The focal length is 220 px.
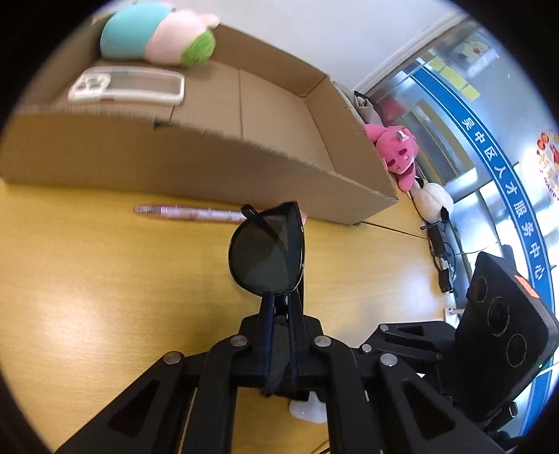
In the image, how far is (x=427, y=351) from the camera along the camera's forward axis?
4.47 inches

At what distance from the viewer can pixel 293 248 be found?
132 mm

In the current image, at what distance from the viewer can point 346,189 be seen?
0.18 metres

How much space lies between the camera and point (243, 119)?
0.25 metres

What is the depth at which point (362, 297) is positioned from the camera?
0.25m

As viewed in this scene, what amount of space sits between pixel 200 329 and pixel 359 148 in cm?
31.1

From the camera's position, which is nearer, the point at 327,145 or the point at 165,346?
the point at 165,346

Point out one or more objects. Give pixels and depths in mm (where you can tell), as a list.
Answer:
- pink pen (189, 213): 154 mm
- phone case (129, 86): 152 mm
- pink plush (398, 154): 486 mm
- cardboard box (196, 157): 115 mm
- white plush (433, 203): 527 mm
- plush toy (157, 35)

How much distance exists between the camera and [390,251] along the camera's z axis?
347 mm

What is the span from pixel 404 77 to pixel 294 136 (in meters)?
0.95

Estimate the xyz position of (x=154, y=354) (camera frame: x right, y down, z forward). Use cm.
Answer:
(-8.1, 7.3, 10.7)

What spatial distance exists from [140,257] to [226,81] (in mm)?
306

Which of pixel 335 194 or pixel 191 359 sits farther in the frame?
pixel 335 194

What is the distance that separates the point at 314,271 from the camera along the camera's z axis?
0.714ft

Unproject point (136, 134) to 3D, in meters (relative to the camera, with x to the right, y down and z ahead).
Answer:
(-0.075, -0.056, 0.083)

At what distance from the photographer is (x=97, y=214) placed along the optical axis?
0.11m

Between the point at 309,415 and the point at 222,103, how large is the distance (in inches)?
13.92

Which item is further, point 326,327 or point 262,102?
point 262,102
